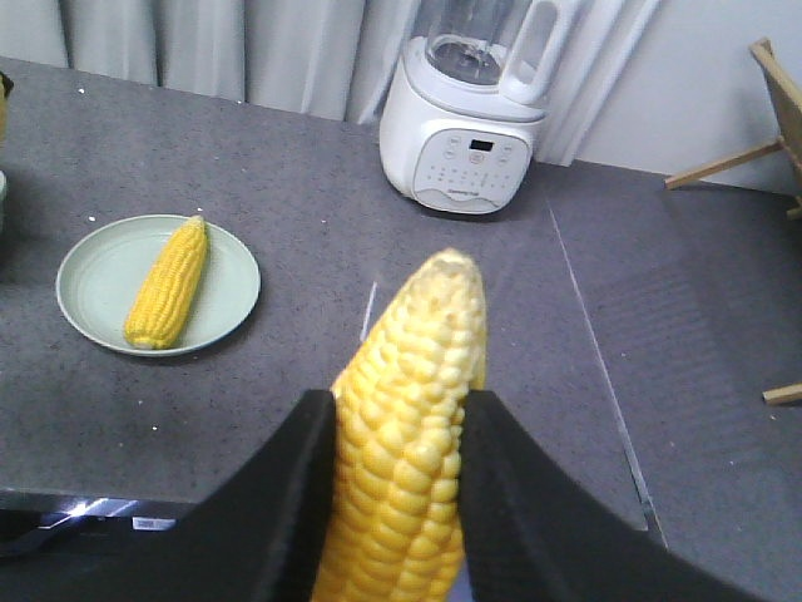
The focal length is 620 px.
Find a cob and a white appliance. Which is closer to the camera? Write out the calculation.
Cob: at (159, 312), depth ≈ 59.3 cm
White appliance: at (464, 116), depth ≈ 76.8 cm
Depths: 59.3 < 76.8
Closer: cob
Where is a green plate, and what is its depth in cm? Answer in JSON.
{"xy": [104, 270], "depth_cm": 66.3}
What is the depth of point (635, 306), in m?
0.824
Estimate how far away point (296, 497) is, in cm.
8.0
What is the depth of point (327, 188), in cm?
85.5
